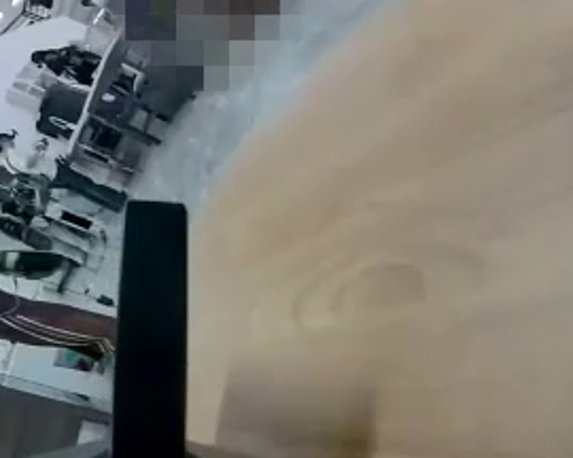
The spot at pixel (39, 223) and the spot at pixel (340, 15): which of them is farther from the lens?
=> the spot at pixel (39, 223)
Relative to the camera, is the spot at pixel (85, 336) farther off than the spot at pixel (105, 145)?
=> no
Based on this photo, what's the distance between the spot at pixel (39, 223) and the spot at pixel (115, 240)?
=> 1.66 meters
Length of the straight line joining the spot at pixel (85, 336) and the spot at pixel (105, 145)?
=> 2.49 meters
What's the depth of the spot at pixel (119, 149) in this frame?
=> 3.05 meters
